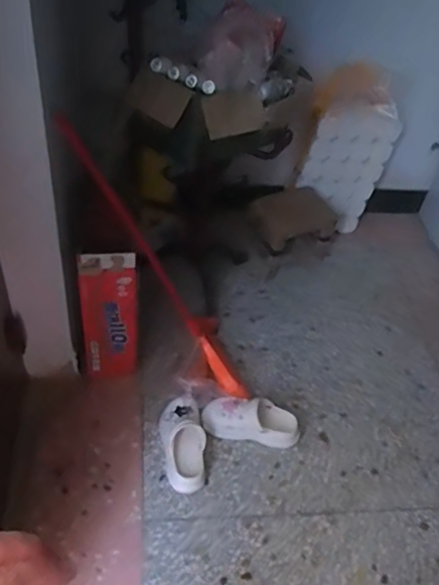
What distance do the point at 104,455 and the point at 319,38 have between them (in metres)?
1.51

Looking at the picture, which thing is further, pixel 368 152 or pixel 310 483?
pixel 368 152

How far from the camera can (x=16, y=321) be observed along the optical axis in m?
1.57

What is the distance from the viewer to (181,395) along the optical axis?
5.134ft

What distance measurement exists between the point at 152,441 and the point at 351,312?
83.0 centimetres

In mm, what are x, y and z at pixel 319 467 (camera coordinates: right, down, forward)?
(273, 478, 1539)

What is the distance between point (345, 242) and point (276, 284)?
1.348ft

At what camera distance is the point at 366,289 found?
2.05m

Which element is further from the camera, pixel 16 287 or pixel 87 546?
pixel 16 287

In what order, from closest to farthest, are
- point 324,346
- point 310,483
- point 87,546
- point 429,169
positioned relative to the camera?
point 87,546, point 310,483, point 324,346, point 429,169

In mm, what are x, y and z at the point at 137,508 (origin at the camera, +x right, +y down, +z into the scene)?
(-206, 543, 1404)

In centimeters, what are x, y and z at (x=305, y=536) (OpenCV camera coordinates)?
(21.4, 60.8, 140.5)

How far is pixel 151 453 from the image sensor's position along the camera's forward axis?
151.7cm

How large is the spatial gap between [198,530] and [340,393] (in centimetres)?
60.9

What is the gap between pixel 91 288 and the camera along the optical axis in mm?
1430

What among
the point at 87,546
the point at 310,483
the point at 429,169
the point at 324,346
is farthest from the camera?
the point at 429,169

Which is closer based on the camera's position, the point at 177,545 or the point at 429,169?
the point at 177,545

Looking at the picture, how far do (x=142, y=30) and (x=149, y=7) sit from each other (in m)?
0.06

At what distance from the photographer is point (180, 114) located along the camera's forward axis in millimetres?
1317

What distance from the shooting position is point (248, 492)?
1.47m

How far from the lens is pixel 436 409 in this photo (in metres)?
1.71

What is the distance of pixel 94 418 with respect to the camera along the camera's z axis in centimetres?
155.0

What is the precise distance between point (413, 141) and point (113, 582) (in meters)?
1.81
